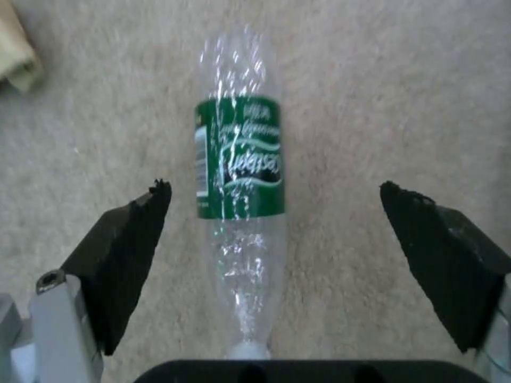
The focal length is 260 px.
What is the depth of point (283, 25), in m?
0.214
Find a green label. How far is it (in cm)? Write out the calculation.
Pixel: (238, 158)
Edges: (196, 160), (281, 155)
Apparent size = √((281 - 196)² + (160 - 155)²) = 85 px
True size ≈ 5.0 cm
Distance from the camera = focal length × true size / apparent size = 260 × 5.0 / 85 = 15.3 cm
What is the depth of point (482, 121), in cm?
20.3
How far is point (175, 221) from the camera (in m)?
0.201
